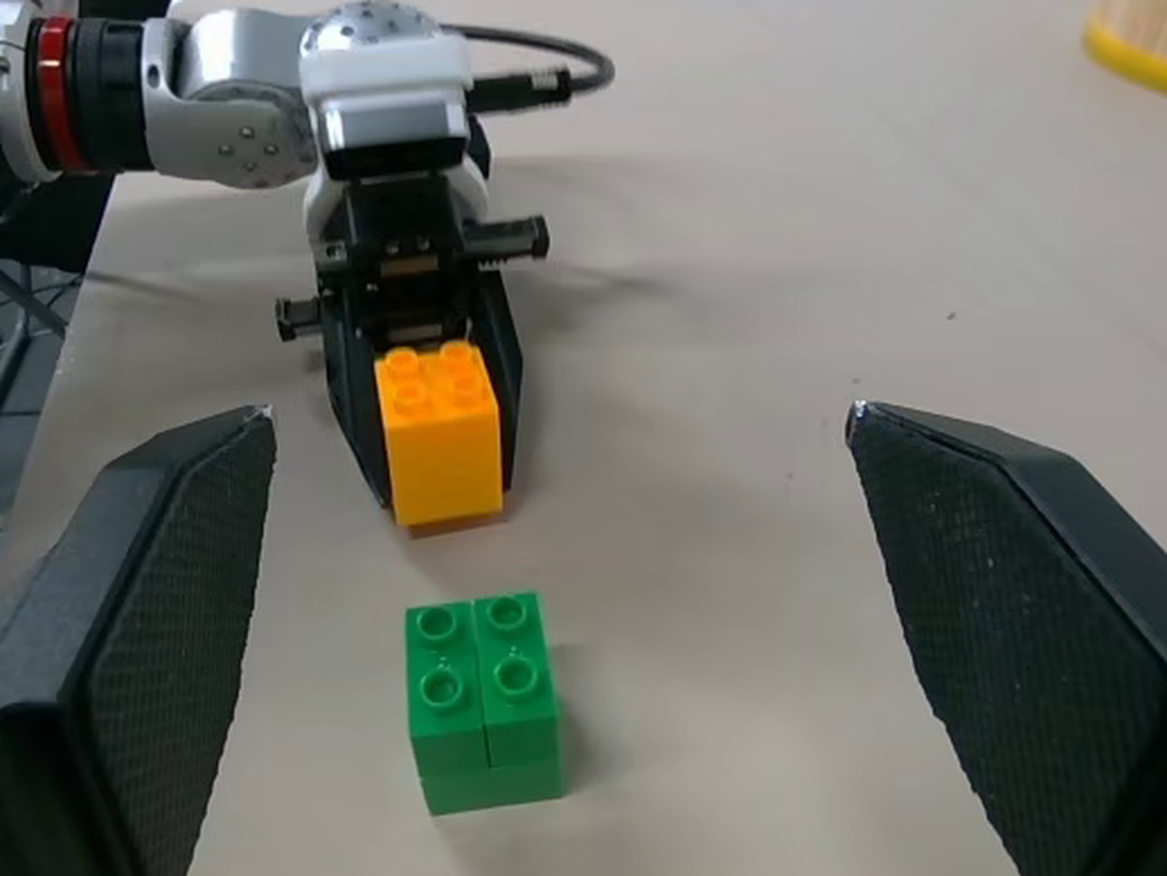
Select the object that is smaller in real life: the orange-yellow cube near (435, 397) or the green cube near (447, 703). the green cube
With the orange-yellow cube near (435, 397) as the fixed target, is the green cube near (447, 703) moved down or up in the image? up
